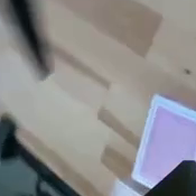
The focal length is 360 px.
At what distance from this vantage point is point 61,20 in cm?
45.0

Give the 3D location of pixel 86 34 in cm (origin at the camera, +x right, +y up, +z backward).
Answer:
(-1.0, 7.0, -42.4)

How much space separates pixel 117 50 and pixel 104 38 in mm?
23

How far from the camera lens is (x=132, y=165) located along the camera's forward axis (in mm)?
392

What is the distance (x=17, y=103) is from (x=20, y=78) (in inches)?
1.34

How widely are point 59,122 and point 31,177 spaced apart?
0.090m

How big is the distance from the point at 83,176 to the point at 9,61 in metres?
0.182

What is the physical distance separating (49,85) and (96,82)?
0.074 m

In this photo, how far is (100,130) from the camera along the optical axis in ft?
1.376

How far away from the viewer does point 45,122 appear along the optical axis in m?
0.478

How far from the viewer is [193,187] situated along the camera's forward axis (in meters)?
0.086

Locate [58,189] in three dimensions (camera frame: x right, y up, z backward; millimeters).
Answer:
(-44, -111, -463)

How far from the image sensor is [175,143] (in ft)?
1.092

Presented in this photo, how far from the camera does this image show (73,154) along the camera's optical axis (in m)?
0.449

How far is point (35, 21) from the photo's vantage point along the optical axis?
0.468 feet

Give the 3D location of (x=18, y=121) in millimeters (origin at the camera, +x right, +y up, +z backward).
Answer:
(-97, -31, -511)

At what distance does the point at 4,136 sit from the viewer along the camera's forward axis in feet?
1.689
